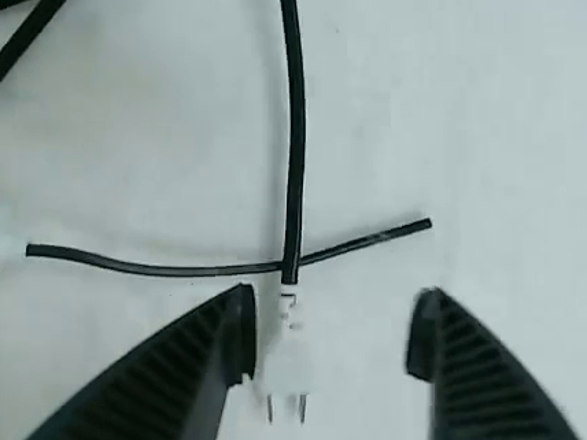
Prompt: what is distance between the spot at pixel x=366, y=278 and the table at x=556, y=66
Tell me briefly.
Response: Approximately 94 millimetres.

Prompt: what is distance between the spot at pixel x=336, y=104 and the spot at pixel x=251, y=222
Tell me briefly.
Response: Approximately 48 millimetres.

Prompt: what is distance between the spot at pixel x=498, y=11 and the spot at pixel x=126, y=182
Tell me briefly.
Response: Approximately 133 millimetres.

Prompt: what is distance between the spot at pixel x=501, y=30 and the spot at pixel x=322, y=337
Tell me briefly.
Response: Approximately 118 millimetres.

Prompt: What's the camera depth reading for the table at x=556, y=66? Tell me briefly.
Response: Its depth is about 205 millimetres.

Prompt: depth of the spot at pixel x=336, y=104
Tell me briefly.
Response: Approximately 204 millimetres.

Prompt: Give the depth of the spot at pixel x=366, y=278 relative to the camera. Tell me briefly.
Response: I'd estimate 213 millimetres.

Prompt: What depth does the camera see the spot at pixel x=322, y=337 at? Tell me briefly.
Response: Its depth is about 215 millimetres.

